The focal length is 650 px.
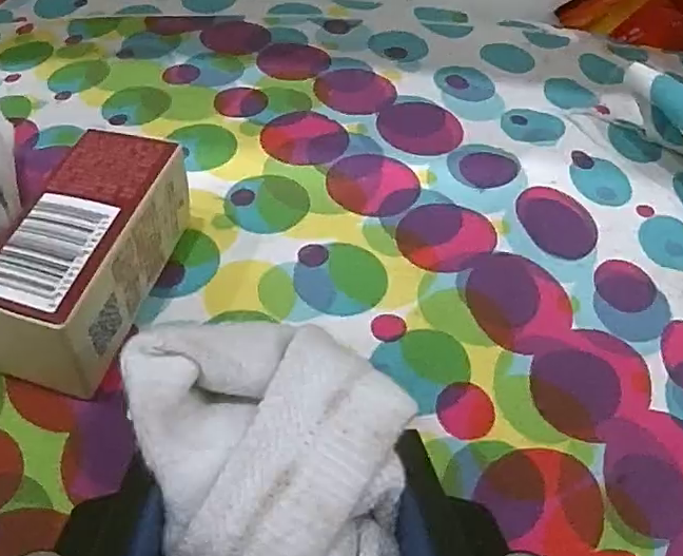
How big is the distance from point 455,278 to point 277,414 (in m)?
0.085

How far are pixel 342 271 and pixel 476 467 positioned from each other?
0.063 metres

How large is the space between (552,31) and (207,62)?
16.1cm

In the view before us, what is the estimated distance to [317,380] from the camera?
0.105 metres

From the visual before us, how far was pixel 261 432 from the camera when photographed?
99 millimetres

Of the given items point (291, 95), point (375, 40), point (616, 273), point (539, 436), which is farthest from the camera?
point (375, 40)

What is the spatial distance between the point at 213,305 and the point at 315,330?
5.3 cm

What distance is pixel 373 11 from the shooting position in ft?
0.893

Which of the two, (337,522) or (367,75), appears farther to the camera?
(367,75)

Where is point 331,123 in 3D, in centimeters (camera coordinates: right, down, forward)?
(-0.3, -5.2, 21.4)

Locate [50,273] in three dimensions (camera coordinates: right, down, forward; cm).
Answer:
(-6.0, -0.1, 12.5)

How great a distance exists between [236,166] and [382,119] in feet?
0.181

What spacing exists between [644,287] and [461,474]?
0.085m

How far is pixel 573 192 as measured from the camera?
20.1cm

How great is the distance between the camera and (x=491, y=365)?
0.510 ft

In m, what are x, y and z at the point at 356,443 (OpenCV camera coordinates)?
(0.003, 0.026, 0.099)

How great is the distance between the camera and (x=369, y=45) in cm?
25.1

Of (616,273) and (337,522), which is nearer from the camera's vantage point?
(337,522)

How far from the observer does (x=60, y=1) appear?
260mm

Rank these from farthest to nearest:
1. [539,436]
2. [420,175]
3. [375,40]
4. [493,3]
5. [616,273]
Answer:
[493,3], [375,40], [420,175], [616,273], [539,436]

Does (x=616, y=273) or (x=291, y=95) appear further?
(x=291, y=95)

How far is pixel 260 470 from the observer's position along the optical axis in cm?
9.6

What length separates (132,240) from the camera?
139 millimetres
